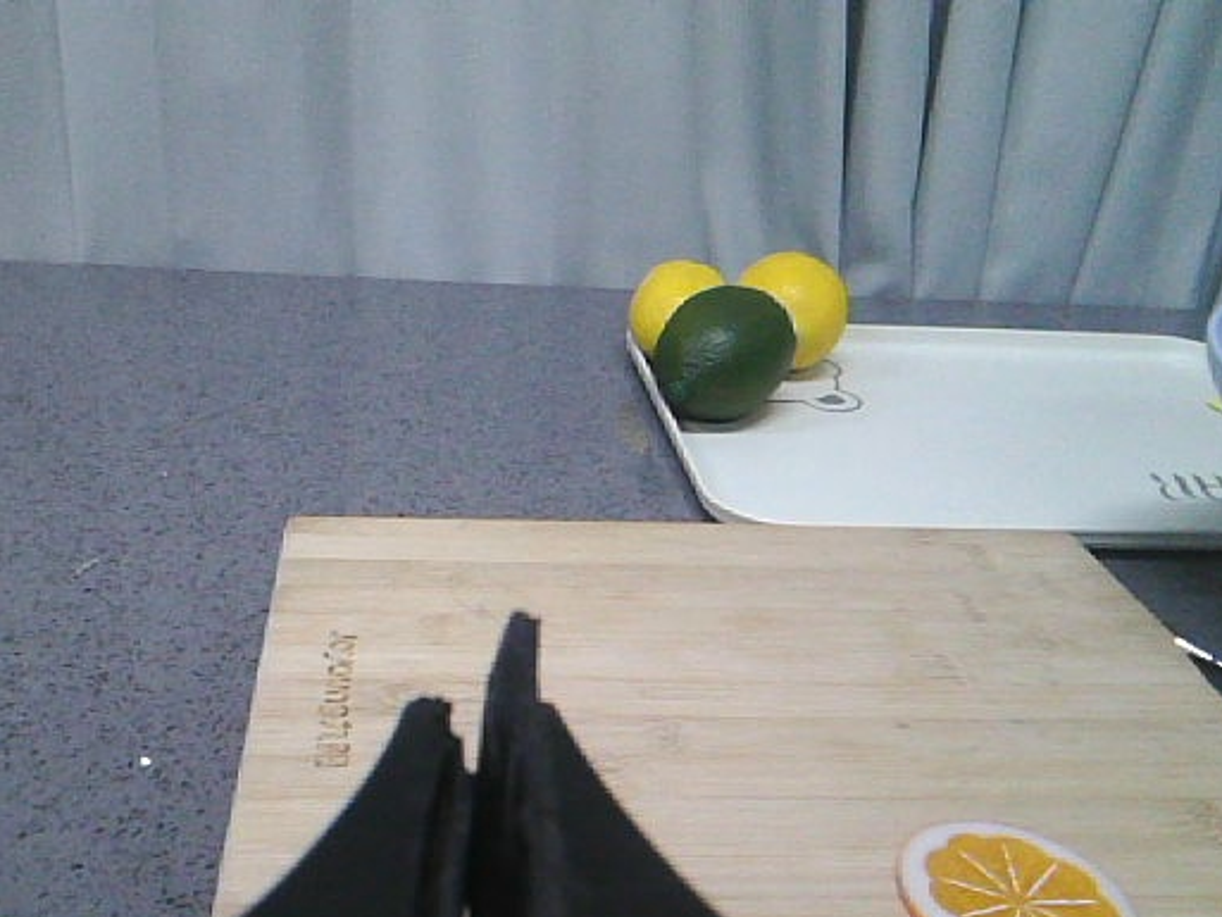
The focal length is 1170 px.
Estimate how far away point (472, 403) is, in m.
0.64
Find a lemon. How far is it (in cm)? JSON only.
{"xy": [801, 279], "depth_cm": 65.9}
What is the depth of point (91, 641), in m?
0.42
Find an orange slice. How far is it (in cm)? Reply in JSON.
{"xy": [1006, 899], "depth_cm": 30.7}
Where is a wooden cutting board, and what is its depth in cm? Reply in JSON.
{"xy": [789, 696], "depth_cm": 38.5}
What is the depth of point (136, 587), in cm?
45.3
